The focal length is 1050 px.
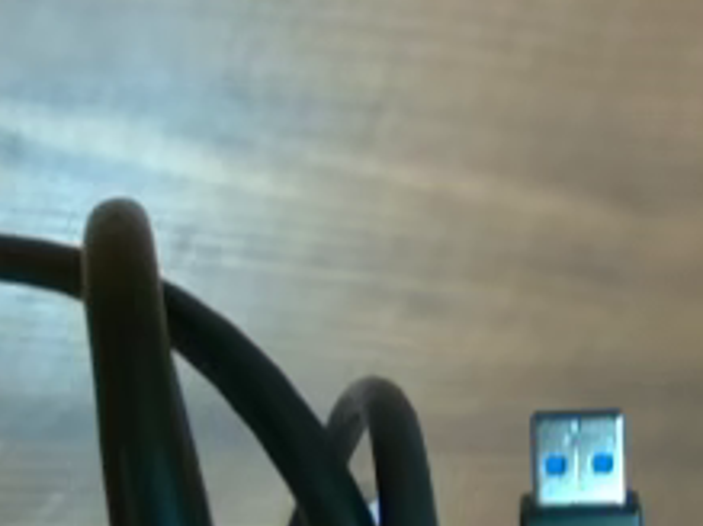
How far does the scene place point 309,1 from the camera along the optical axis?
11.62 inches

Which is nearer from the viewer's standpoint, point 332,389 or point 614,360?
point 332,389

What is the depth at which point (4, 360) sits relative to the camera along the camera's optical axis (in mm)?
257

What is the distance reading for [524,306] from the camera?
0.32 meters

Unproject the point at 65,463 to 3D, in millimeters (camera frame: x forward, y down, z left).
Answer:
(262, 50, 71)

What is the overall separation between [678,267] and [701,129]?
48 mm

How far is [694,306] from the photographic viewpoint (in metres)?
0.35

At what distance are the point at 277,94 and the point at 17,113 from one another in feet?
0.22

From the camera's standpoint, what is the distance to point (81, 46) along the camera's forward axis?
0.884 ft

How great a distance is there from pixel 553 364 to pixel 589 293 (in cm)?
2.6

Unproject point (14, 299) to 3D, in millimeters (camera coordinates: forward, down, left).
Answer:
(259, 9, 81)

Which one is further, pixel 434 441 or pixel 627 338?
pixel 627 338

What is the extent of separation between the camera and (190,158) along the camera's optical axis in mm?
279

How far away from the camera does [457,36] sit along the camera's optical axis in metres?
0.31

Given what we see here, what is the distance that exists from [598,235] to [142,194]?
0.476 ft

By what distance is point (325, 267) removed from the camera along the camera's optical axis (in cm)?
29.3

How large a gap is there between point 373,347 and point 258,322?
0.116 feet

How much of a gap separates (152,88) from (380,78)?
0.07 meters

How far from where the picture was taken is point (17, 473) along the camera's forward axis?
257 mm

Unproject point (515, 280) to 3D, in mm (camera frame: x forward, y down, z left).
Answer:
(318, 6, -50)
